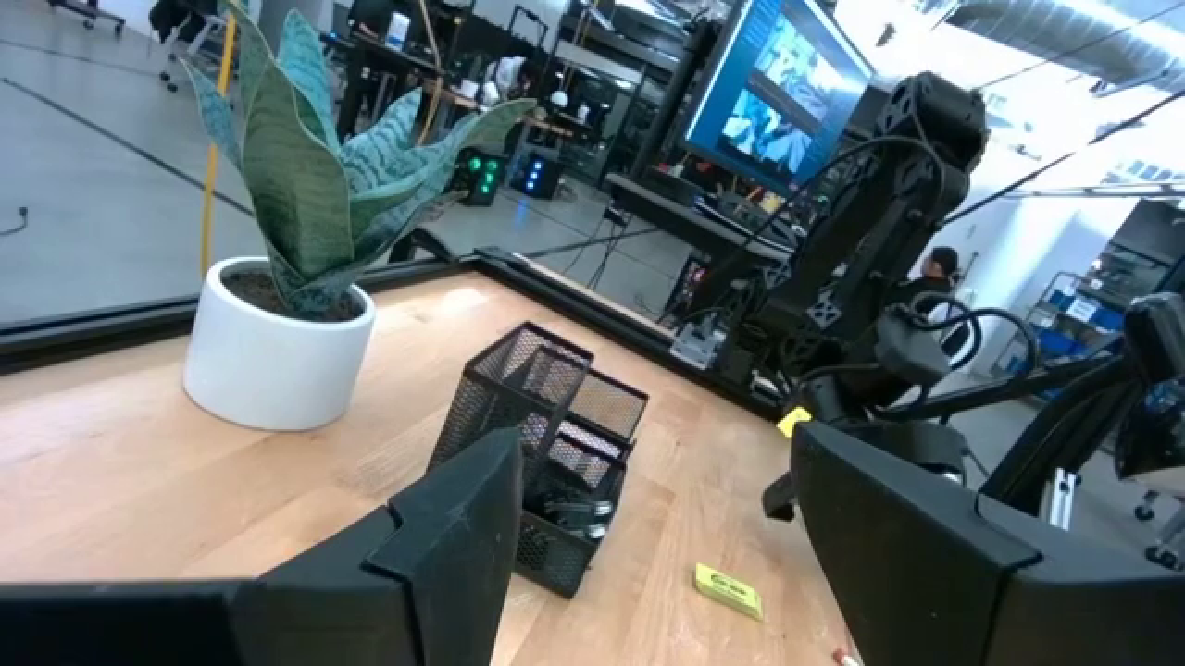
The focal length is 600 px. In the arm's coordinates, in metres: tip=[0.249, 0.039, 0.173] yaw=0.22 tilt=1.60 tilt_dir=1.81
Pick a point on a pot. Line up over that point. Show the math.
Pot: at (280, 343)
Spot straight below the gripper: below the picture
Gap right in the picture ≈ -0.155 m
Gap up in the picture ≈ 0.222 m
Picture right, in the arm's axes = (cos(yaw), sin(yaw)) = (cos(0.22), sin(0.22)) = (0.976, 0.218)
Picture up, in the arm's axes = (-sin(yaw), cos(yaw)) = (-0.218, 0.976)
Move = gap right * picture right + gap up * picture up = -0.155 * (0.976, 0.218) + 0.222 * (-0.218, 0.976) = (-0.200, 0.183) m
Goal = tip + move = (0.249, 0.039) + (-0.200, 0.183) = (0.049, 0.222) m
Distance to move = sqrt((-0.200)^2 + 0.183^2) = 0.271 m
Lined up to begin with (within 0.02 m)? 0.271 >= 0.02, so no
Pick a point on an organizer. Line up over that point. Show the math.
Organizer: at (537, 454)
Spot straight below the gripper: below the picture
Gap right in the picture ≈ 0.002 m
Gap up in the picture ≈ 0.188 m
Picture right, in the arm's axes = (cos(yaw), sin(yaw)) = (cos(0.22), sin(0.22)) = (0.976, 0.218)
Picture up, in the arm's axes = (-sin(yaw), cos(yaw)) = (-0.218, 0.976)
Move = gap right * picture right + gap up * picture up = 0.002 * (0.976, 0.218) + 0.188 * (-0.218, 0.976) = (-0.039, 0.184) m
Goal = tip + move = (0.249, 0.039) + (-0.039, 0.184) = (0.210, 0.223) m
Distance to move = sqrt((-0.039)^2 + 0.184^2) = 0.188 m
Lined up to begin with (within 0.02 m)? 0.188 >= 0.02, so no
